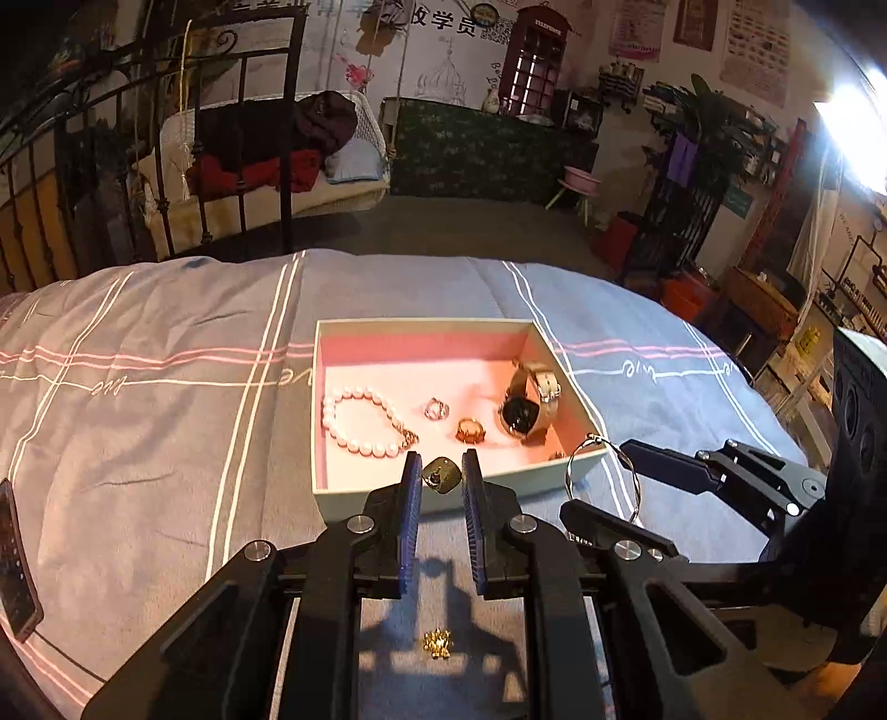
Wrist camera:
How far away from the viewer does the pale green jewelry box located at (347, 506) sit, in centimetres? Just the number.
18.2
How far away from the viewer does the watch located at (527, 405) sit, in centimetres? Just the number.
28.8
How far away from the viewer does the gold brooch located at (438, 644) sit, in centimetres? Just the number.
14.7
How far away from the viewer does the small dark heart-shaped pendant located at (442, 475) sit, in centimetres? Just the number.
12.6
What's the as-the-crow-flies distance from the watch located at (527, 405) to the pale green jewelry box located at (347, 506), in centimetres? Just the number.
17.4
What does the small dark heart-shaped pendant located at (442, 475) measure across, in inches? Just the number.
0.5
